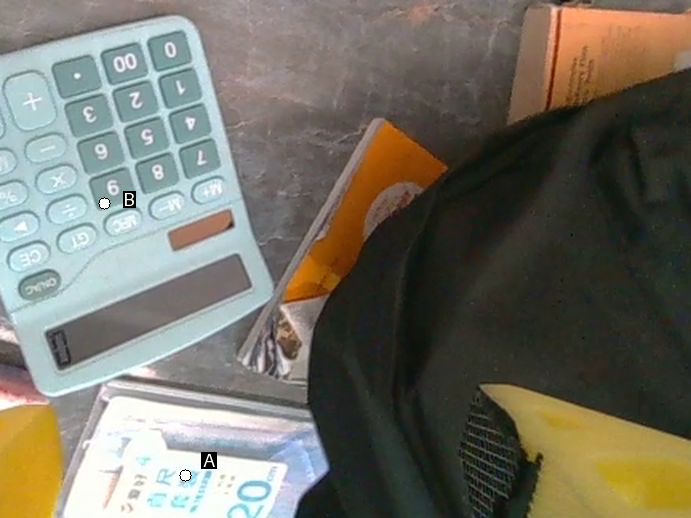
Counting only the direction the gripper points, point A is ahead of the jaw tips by 18.6 centimeters.
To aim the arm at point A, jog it 4.5 centimeters left and 23.9 centimeters down.
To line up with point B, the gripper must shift left.
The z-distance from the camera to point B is 28.1 centimeters.
